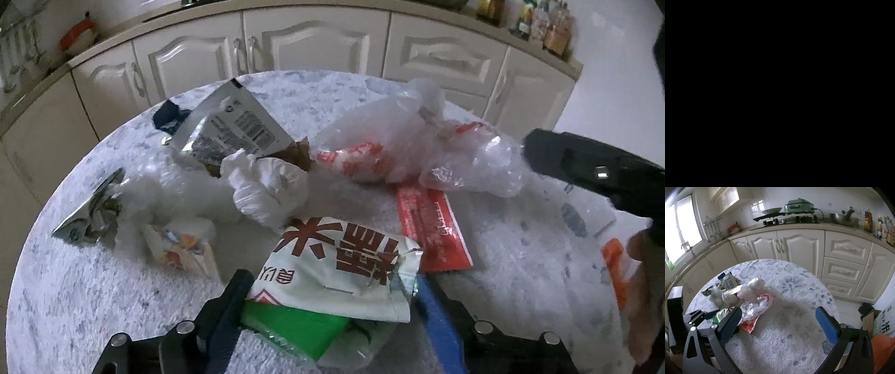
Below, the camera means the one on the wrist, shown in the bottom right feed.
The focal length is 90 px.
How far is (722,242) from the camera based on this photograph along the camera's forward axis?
96.5 cm

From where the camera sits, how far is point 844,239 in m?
0.443

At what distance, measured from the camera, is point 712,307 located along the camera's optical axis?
0.222 meters

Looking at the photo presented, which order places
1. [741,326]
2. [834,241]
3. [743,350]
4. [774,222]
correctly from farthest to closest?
1. [774,222]
2. [834,241]
3. [741,326]
4. [743,350]

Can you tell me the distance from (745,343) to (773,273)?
212mm

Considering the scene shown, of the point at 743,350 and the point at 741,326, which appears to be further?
the point at 741,326

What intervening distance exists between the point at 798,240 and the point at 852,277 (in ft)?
1.908

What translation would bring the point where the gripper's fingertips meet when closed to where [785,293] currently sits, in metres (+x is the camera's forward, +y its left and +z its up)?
(0.084, -0.016, 0.005)

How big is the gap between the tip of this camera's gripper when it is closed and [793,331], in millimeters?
63

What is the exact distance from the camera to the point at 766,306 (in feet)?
0.535

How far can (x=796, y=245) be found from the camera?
687 millimetres

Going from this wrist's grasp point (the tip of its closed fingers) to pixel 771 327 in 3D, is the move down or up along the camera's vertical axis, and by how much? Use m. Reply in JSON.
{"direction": "down", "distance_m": 0.054}

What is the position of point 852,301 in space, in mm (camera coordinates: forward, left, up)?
(747, -876, -239)

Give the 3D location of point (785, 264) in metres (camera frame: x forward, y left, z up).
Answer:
(0.308, -0.027, 0.059)

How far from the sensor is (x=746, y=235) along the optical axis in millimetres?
847

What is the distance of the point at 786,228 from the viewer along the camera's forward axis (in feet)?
2.019

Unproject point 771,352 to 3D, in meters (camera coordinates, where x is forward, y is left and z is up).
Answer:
(0.118, 0.011, -0.126)

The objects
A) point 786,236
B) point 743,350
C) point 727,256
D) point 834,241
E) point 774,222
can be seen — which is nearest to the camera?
point 743,350

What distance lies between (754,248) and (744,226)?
959 mm

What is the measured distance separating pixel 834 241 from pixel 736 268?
0.656m

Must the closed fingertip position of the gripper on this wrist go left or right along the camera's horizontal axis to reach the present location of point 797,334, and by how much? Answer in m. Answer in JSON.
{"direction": "right", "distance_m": 0.035}

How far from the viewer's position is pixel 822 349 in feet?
0.336

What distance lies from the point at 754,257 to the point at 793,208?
72.6 cm

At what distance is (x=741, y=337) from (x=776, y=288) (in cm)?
14.9

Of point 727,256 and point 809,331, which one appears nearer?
point 809,331

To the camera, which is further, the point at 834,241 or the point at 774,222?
the point at 774,222

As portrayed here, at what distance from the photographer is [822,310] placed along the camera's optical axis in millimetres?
92
